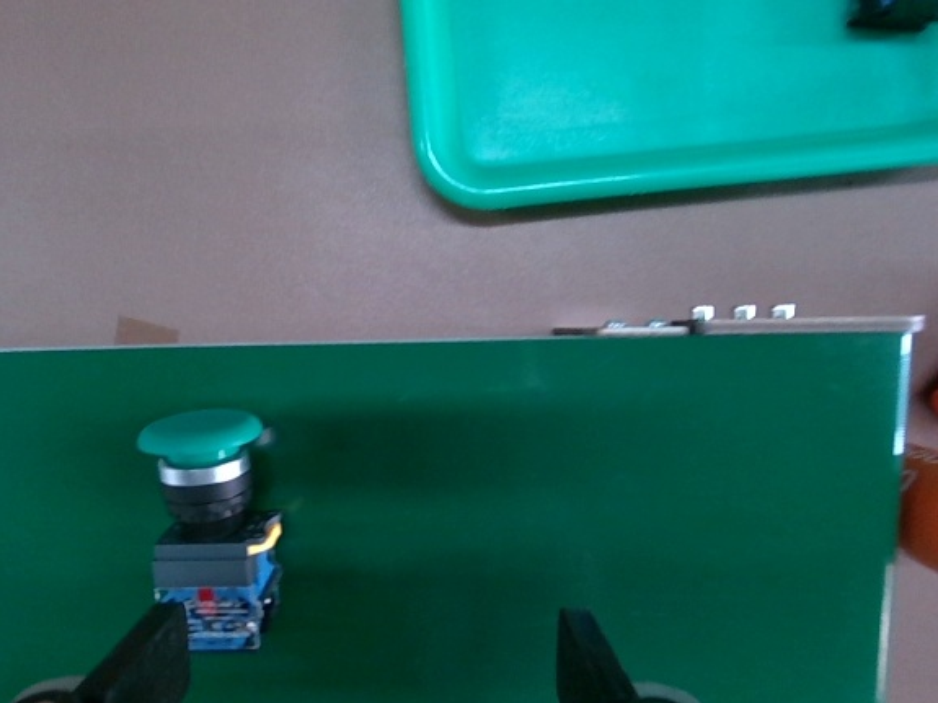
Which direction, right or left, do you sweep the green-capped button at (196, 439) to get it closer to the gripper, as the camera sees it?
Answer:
Right.
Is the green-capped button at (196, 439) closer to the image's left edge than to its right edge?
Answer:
Yes.
